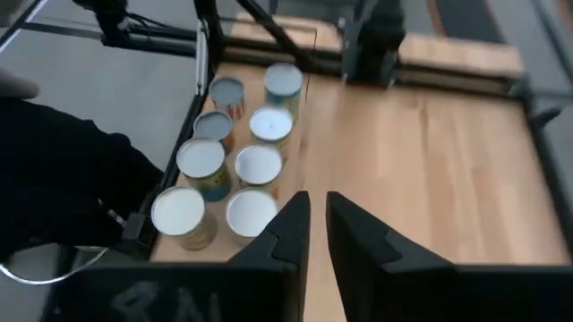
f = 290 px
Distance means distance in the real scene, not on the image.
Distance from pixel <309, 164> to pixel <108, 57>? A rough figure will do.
approx. 170 centimetres

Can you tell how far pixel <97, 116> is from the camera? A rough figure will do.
approx. 147 centimetres

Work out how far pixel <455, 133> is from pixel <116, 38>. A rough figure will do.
approx. 81 centimetres

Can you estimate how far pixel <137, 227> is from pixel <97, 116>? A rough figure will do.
approx. 131 centimetres

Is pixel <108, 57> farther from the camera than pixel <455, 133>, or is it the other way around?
pixel <108, 57>

